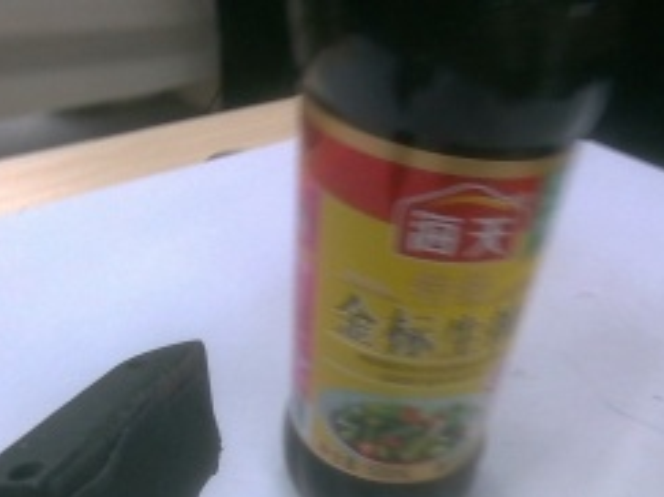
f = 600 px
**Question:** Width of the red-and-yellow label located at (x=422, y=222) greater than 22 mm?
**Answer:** Yes.

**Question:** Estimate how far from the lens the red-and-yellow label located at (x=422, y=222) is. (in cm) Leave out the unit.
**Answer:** 11.4

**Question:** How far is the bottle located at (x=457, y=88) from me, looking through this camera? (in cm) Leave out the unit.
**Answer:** 9.7

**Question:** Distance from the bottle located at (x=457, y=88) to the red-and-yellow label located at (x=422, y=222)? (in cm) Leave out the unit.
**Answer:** 2.6

